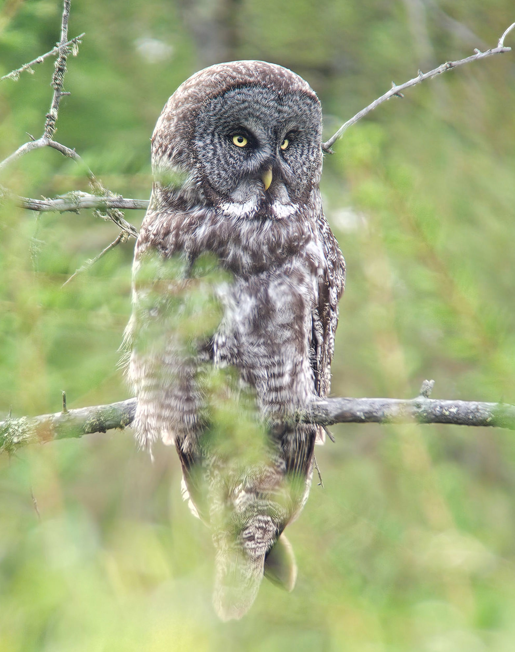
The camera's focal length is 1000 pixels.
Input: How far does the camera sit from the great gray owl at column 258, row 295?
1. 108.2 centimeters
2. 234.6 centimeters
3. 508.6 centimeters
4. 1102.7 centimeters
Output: 1
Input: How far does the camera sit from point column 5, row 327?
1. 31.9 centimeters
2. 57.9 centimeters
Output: 2
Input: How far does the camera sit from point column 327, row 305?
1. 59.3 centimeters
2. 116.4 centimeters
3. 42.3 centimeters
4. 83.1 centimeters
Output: 2
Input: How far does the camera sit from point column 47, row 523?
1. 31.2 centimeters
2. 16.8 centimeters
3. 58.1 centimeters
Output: 3
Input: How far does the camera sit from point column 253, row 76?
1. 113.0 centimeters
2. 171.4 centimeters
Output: 1
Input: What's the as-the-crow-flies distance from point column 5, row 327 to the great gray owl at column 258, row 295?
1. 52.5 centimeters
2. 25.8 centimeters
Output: 1
